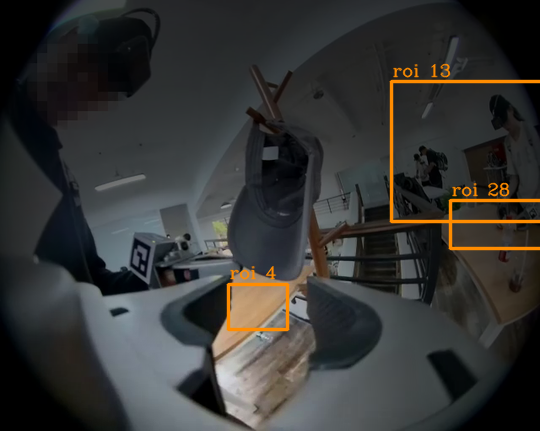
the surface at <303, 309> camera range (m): 1.1
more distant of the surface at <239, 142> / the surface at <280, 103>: surface at <239, 142>
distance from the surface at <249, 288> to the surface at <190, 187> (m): 3.9
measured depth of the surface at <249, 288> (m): 0.8
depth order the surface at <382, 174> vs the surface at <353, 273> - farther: surface at <382, 174>
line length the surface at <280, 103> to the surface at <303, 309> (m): 2.0
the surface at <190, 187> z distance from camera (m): 3.6
